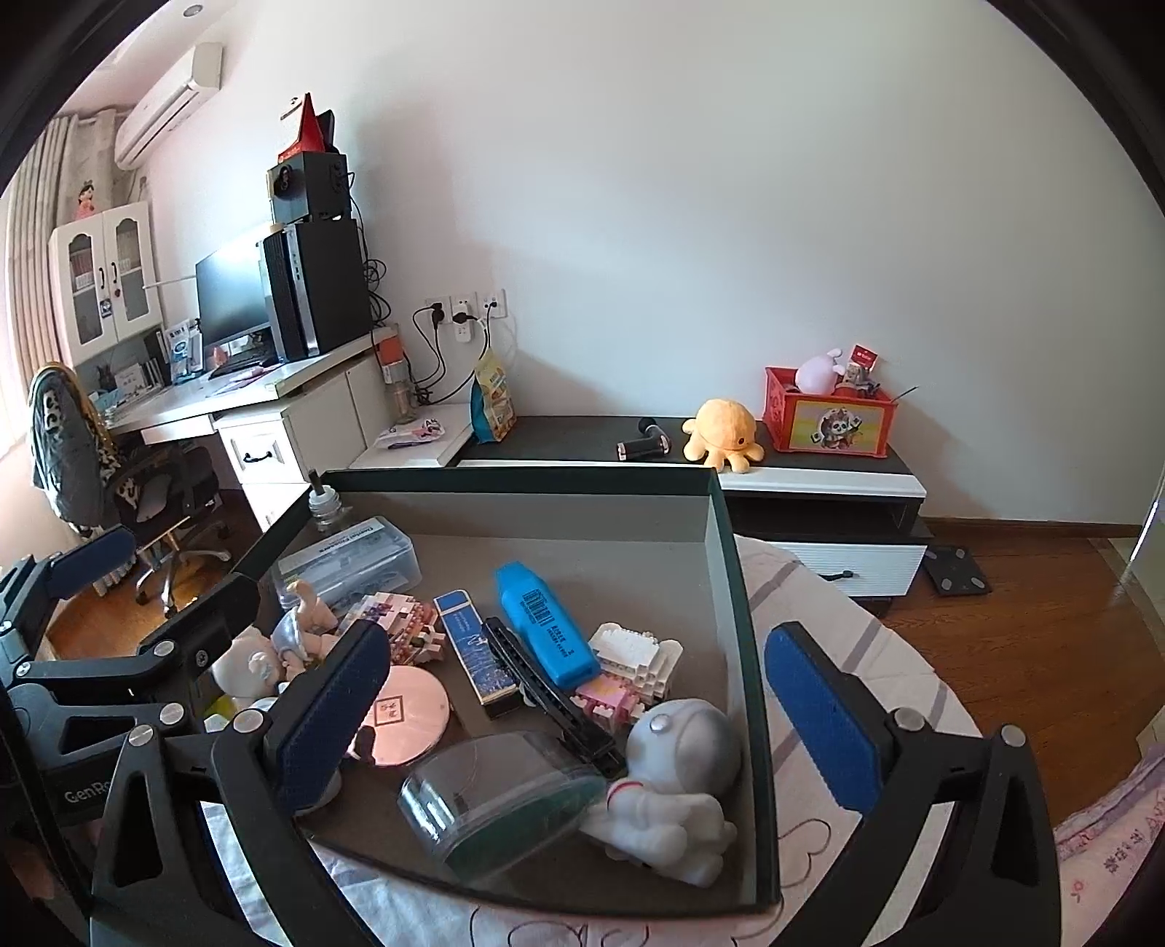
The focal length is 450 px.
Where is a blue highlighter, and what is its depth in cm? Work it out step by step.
Location: (539, 619)
Edge pixels: (522, 639), (565, 610)
Apparent size = √((565 - 522)² + (639 - 610)²) = 52 px
True size ≈ 2.4 cm
Depth = focal length · true size / apparent size = 450 · 2.4 / 52 = 20.8 cm
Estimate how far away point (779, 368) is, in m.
1.125
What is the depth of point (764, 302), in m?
1.046
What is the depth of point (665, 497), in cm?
27.5
